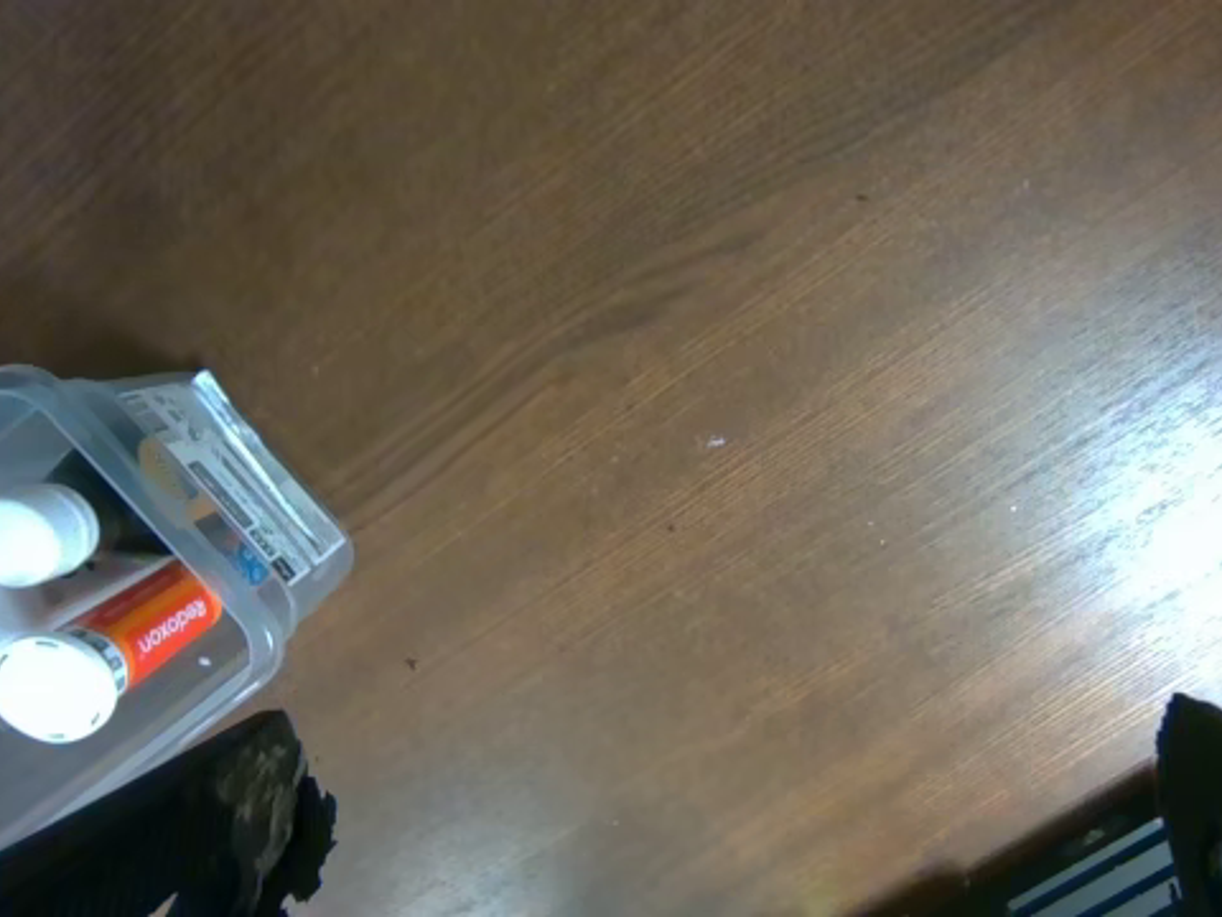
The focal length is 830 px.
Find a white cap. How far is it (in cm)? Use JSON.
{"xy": [29, 533], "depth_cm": 25.3}
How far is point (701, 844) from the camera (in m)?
0.410
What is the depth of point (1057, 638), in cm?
38.0
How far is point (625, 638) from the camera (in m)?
0.383
